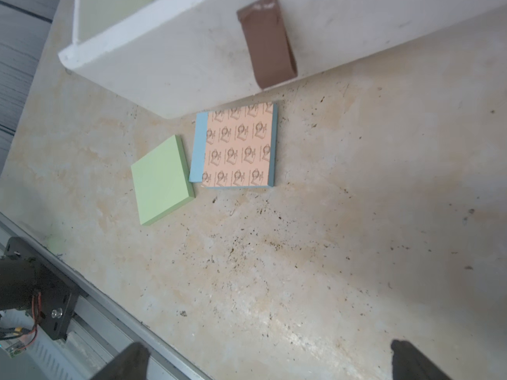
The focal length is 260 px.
width of the small brown tab handle? Report lengths in cm. A rough figure will do.
Answer:
approx. 2 cm
Give the depth of the small brown tab handle relative to the camera. Report lengths in cm. A rough figure will do.
Answer:
approx. 12 cm
